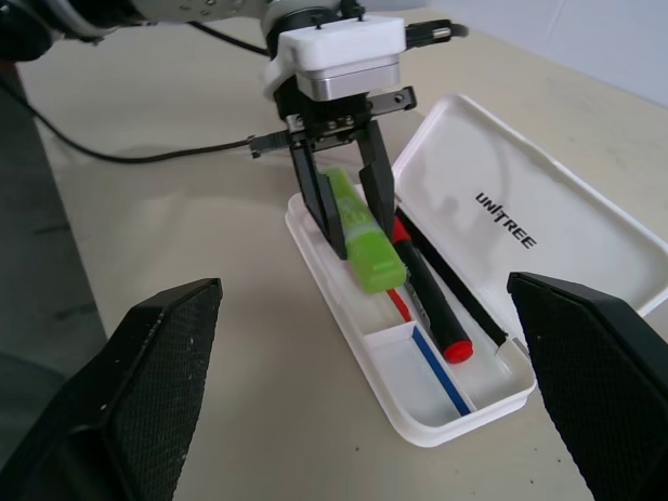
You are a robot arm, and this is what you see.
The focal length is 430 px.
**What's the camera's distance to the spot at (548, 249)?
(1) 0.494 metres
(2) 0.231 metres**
2

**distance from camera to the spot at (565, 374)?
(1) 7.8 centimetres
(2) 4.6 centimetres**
1

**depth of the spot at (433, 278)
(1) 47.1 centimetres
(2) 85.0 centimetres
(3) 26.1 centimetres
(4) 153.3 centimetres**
3

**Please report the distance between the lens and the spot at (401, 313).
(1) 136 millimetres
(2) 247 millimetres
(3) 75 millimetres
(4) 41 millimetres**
2

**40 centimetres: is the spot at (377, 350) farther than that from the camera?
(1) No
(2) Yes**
1

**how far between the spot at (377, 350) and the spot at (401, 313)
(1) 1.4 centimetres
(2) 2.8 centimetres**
2

